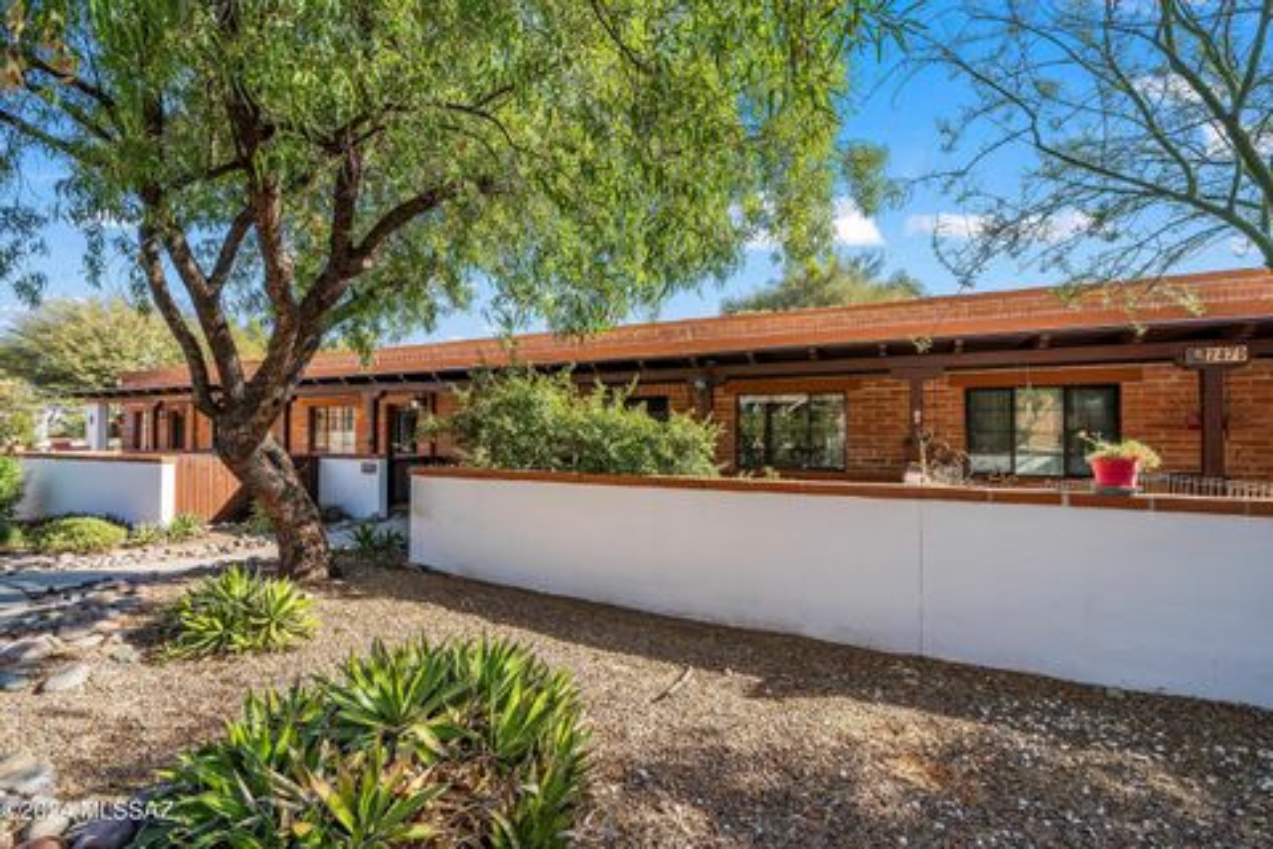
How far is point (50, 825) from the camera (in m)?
3.041
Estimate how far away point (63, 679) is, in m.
4.832
